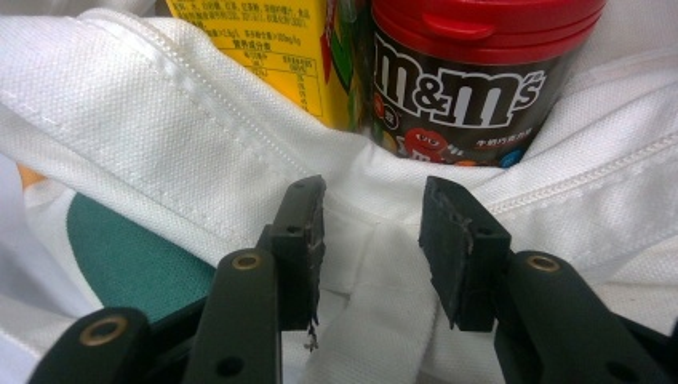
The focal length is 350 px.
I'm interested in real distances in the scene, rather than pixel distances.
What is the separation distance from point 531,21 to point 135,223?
0.11m

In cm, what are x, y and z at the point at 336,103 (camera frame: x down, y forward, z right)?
(-2.7, 10.7, -0.1)

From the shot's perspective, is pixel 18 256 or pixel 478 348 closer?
pixel 478 348

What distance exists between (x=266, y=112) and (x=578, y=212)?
0.09 meters

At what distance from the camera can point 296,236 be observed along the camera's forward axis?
0.06m

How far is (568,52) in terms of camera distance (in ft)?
0.30

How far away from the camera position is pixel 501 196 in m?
0.10

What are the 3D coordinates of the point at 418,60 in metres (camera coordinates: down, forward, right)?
(-0.036, 0.095, 0.022)

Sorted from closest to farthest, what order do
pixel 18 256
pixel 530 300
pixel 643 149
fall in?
pixel 530 300 < pixel 643 149 < pixel 18 256

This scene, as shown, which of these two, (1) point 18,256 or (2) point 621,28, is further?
(1) point 18,256

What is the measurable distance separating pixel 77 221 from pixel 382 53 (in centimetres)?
10.4

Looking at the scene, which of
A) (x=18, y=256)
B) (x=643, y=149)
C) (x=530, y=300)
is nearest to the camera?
(x=530, y=300)

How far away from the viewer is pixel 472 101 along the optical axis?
9.8 cm

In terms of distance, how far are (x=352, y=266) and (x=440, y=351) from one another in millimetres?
36

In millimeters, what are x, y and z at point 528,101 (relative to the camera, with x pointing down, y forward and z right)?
(-26, 99, 55)

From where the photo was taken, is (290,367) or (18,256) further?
(18,256)

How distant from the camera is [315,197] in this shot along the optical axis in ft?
0.26

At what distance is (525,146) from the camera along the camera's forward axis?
117 mm

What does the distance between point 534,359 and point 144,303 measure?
88 millimetres

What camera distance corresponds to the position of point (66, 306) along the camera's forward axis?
0.12m

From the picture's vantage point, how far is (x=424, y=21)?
85 mm

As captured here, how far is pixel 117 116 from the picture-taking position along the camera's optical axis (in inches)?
3.12
